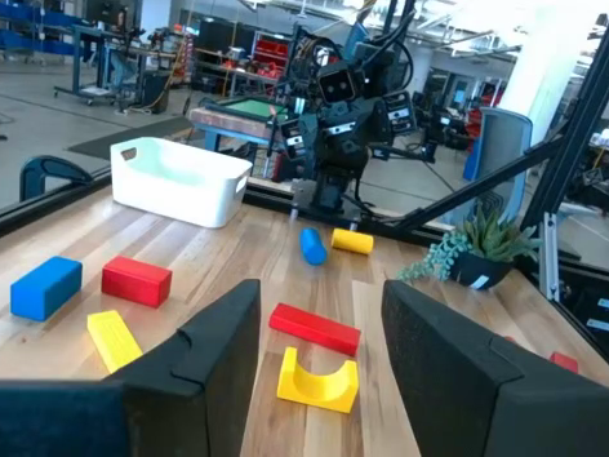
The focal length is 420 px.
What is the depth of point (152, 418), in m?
0.037
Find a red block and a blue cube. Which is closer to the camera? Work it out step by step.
Red block: at (294, 322), depth ≈ 41.9 cm
Blue cube: at (48, 284), depth ≈ 36.1 cm
Compare the depths: 36.1 < 41.9
Answer: blue cube
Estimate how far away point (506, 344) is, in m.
0.072
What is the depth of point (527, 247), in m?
0.606
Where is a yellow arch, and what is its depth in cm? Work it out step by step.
Pixel: (327, 391)
Edges: (280, 371), (358, 388)
Size in pixels = √((358 − 280)² + (388 − 371)²) = 80 px
Physical size ≈ 6.4 cm
Depth = focal length × physical size / size in pixels = 420 × 6.4 / 80 = 33.6 cm
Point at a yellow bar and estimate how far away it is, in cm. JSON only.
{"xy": [120, 351], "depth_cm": 32.7}
